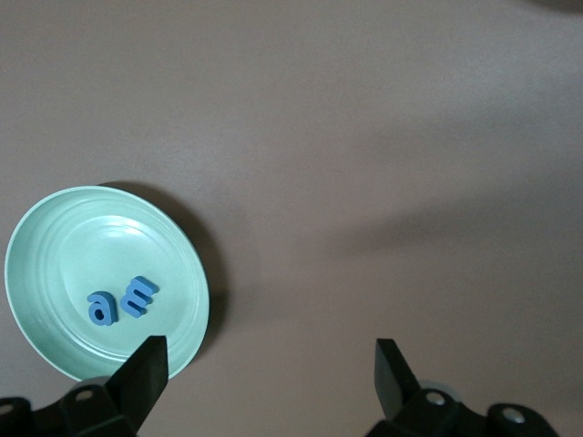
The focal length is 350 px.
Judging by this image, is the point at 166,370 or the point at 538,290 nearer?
the point at 166,370

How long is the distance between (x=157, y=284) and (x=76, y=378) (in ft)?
0.409

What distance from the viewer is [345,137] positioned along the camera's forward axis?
296mm

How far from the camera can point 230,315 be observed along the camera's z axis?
34.0 cm

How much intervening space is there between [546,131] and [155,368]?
1.044 ft

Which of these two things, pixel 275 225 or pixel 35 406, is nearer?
pixel 275 225

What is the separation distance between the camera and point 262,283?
1.083 feet

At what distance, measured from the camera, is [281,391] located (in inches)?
13.81

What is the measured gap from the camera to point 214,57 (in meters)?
0.295

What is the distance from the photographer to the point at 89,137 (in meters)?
0.322

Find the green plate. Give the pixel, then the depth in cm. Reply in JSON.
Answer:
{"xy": [54, 237], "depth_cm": 33.6}

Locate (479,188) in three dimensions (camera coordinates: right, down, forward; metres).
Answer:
(0.154, -0.029, 0.292)

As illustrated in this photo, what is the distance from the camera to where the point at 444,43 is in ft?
0.898

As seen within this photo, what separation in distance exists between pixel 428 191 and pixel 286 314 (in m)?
0.169

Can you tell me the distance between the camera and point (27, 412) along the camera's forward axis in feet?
0.322

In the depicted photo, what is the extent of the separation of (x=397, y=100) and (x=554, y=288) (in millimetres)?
210

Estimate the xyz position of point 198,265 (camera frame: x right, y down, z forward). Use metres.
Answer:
(-0.083, 0.037, 0.306)

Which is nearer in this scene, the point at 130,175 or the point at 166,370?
the point at 166,370
